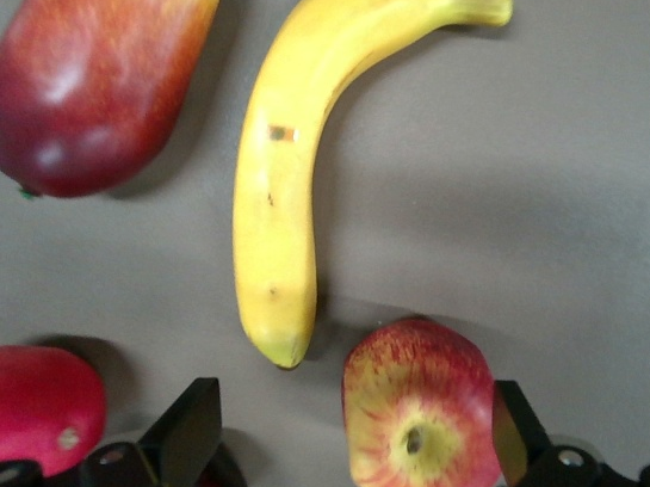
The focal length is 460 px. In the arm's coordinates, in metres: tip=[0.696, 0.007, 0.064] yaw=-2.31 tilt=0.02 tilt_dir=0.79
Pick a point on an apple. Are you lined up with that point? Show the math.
Apple: at (418, 381)
Spot straight below the gripper: (359, 388)
Gap right in the picture ≈ 0.022 m
Gap up in the picture ≈ 0.004 m
Picture right, in the arm's axes = (cos(yaw), sin(yaw)) = (cos(-2.31), sin(-2.31)) = (-0.674, -0.739)
Picture up, in the arm's axes = (-sin(yaw), cos(yaw)) = (0.739, -0.674)
Move = gap right × picture right + gap up × picture up = 0.022 × (-0.674, -0.739) + 0.004 × (0.739, -0.674) = (-0.012, -0.019) m
Target = tip + move = (0.696, 0.007) + (-0.012, -0.019) = (0.684, -0.012) m
Length of the move = √((-0.012)² + (-0.019)²) = 0.022 m
Lined up (within 0.02 m)? 0.022 ≥ 0.02, so no
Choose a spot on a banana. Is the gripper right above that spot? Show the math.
Banana: at (379, 4)
Spot straight below the gripper: (359, 388)
Gap right in the picture ≈ 0.010 m
Gap up in the picture ≈ 0.149 m
Picture right, in the arm's axes = (cos(yaw), sin(yaw)) = (cos(-2.31), sin(-2.31)) = (-0.674, -0.739)
Picture up, in the arm's axes = (-sin(yaw), cos(yaw)) = (0.739, -0.674)
Move = gap right × picture right + gap up × picture up = 0.010 × (-0.674, -0.739) + 0.149 × (0.739, -0.674) = (0.103, -0.108) m
Target = tip + move = (0.696, 0.007) + (0.103, -0.108) = (0.799, -0.101) m
Length of the move = √(0.103² + (-0.108)²) = 0.149 m
Lined up (within 0.02 m)? 0.149 ≥ 0.02, so no
